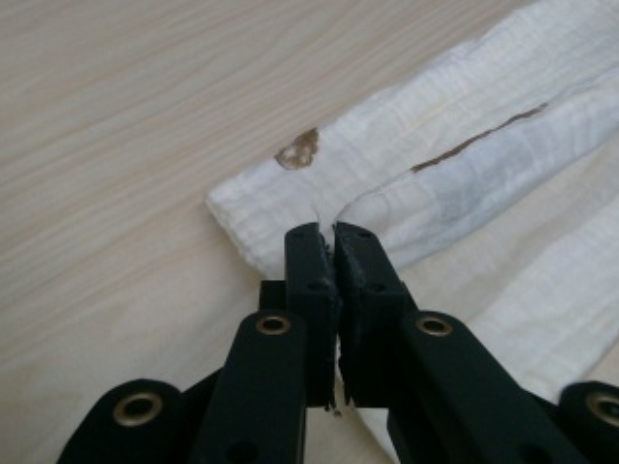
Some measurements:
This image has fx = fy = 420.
How much distance separates the camera from the spot at 78,377? Give it in centimetres.
Answer: About 15.4 cm
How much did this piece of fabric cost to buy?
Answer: I can't tell its price from a photo.
Estimate how far the brown stain at 300,147 lies from the cloth at 482,163 in the physical scene. Give it in centimetres.
Answer: About 8.3 cm
What's the distance from my viewpoint to the spot at 147,149? Give it in centimetres.
Answer: About 21.7 cm
What's the depth to the spot at 246,231? Give it in centimetres.
Answer: About 17.8 cm
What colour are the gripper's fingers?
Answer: black
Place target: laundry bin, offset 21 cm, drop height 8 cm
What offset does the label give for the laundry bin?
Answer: 21 cm
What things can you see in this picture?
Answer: a cloth, a gripper, a wooden-looking surface
